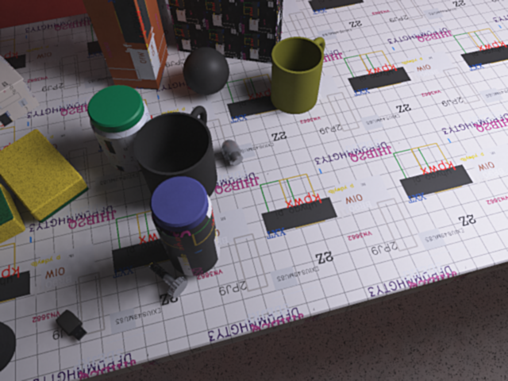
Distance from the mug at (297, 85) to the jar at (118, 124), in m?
0.236 m

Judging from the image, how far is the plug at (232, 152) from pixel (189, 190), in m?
0.172 m

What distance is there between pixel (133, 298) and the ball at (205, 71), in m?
0.312 m

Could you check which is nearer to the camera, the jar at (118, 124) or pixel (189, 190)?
Pixel (189, 190)

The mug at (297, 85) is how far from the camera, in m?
0.606 m

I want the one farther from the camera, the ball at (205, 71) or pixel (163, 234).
The ball at (205, 71)

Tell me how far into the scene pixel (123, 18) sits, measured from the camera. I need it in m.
0.575 m

